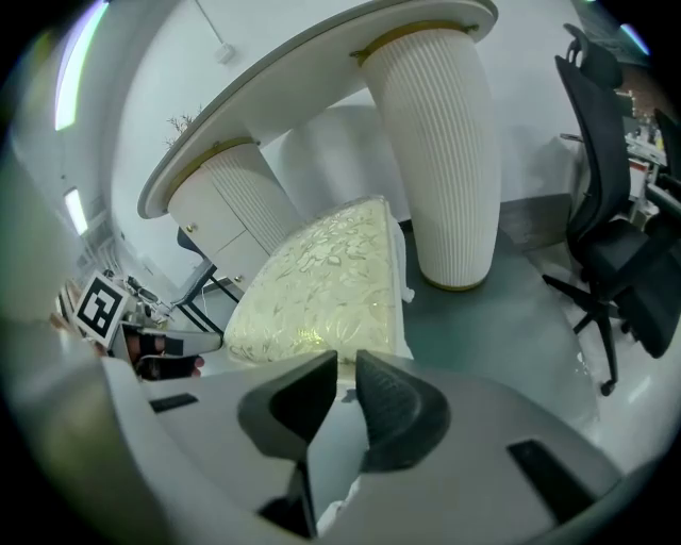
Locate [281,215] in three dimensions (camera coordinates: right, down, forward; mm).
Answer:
(-216, -188, 502)

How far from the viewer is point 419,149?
0.284 m

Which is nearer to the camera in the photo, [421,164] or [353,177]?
[421,164]

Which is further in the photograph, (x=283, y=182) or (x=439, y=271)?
(x=283, y=182)

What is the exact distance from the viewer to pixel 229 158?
33.0cm

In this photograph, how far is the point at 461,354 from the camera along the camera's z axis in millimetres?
367

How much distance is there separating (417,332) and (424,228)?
329 millimetres

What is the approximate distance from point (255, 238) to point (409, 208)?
496mm

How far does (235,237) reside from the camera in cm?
41.9

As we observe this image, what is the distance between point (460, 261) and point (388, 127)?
16.54 inches

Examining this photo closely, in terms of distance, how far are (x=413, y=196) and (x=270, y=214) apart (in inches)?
17.06

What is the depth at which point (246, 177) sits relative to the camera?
1.257 feet

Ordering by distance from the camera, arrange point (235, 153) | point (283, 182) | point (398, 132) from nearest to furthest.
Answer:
point (398, 132)
point (235, 153)
point (283, 182)

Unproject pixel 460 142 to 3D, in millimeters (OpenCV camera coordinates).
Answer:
(224, -254, 224)

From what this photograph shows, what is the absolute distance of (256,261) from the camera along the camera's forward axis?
0.477m

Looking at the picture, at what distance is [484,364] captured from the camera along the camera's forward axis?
0.317 m

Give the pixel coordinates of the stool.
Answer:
(319, 278)

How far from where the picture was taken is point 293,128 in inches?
22.31
